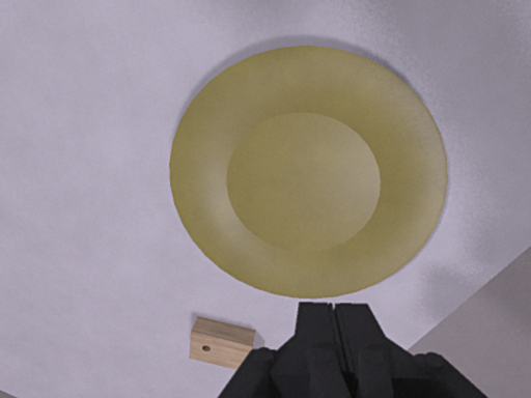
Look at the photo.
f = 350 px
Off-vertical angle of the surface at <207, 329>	0°
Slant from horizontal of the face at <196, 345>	0°
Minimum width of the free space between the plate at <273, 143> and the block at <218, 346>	7.7 centimetres
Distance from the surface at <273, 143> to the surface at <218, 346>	25.5 centimetres
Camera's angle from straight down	28°
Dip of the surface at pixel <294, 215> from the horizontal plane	0°
